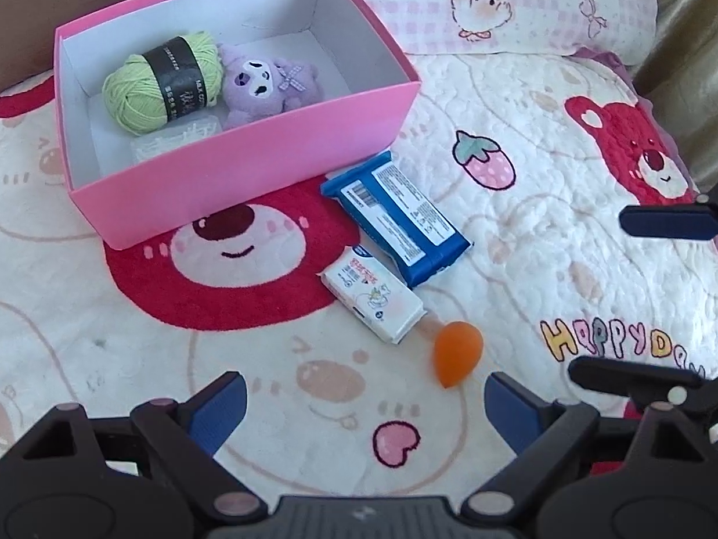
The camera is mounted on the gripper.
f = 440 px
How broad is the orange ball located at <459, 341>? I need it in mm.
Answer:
In reality, the orange ball located at <459, 341> is 47 millimeters wide.
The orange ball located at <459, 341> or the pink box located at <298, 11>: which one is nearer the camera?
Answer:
Between the orange ball located at <459, 341> and the pink box located at <298, 11>, the lens is nearest to the orange ball.
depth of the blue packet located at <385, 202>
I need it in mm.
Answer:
Looking through the camera, the blue packet located at <385, 202> is about 380 millimeters away.
